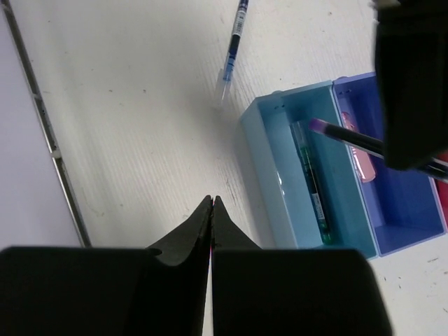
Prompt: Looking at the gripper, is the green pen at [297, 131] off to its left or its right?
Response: right

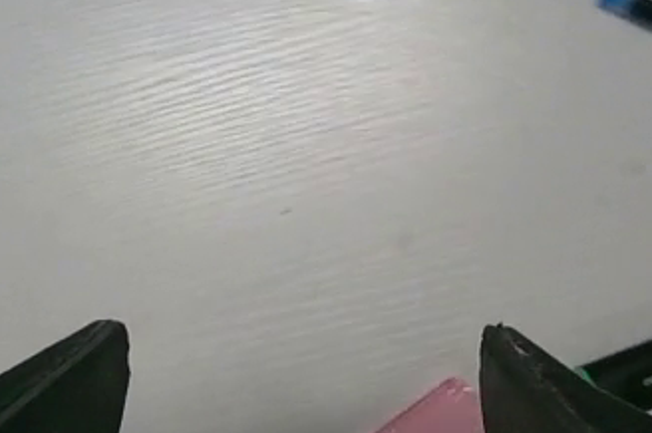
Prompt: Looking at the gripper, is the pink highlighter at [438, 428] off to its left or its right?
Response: right

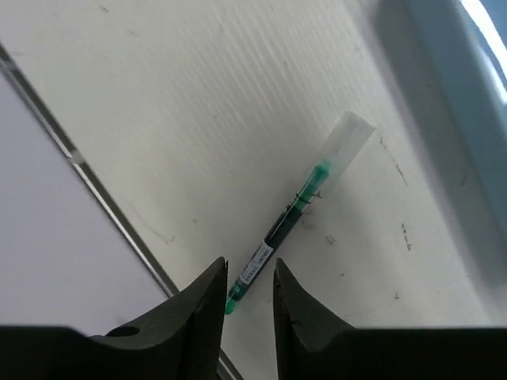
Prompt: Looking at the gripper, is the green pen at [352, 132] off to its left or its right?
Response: right

